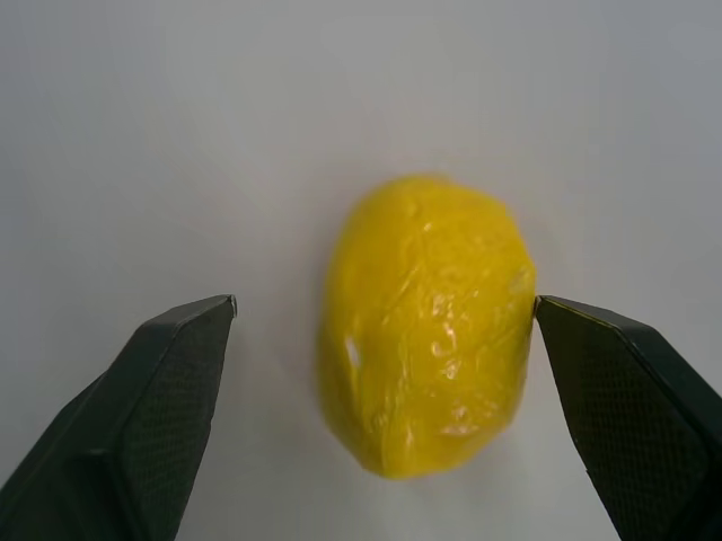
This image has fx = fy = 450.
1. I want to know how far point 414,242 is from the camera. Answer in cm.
8.7
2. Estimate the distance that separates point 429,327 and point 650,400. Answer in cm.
3.5
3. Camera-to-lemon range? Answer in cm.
8.3
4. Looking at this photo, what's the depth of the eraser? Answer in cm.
Not visible.
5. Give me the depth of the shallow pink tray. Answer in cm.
Not in frame.
